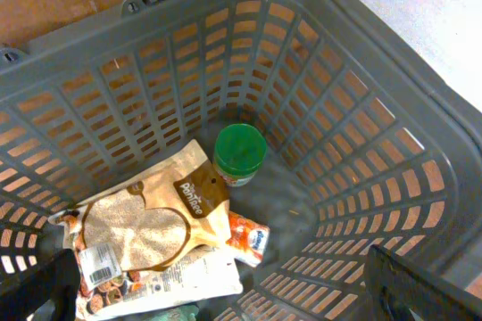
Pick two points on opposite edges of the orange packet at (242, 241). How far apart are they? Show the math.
Real size ~ 5.3 cm
Opposite edges: (235, 258), (251, 221)
Apparent size = sqrt((251 - 235)**2 + (258 - 221)**2) = 40 px
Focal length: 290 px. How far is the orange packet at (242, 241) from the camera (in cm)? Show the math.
Depth = focal length * real size / apparent size = 290 * 5.3 / 40 = 38.4 cm
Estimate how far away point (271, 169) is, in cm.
45.1
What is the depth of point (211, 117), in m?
0.44
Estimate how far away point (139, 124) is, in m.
0.35
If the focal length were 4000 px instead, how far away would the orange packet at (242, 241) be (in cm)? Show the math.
Depth = focal length * real size / apparent size = 4000 * 5.3 / 40 = 530.0 cm
